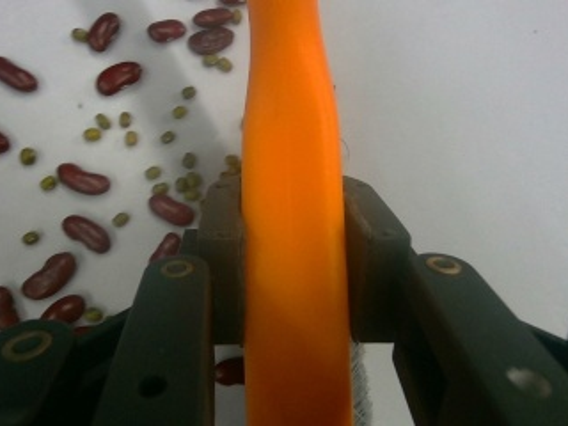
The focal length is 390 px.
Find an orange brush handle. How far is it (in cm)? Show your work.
Pixel: (297, 341)
Edge pixels: (243, 214), (341, 211)
Apparent span = √((341 - 243)² + (214 - 211)²) = 98 px
Actual span ≈ 1.8 cm
Distance = focal length · actual span / apparent span = 390 · 1.8 / 98 = 7.2 cm
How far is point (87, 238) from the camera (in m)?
0.124
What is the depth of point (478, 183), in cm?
16.4
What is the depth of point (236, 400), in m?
0.128
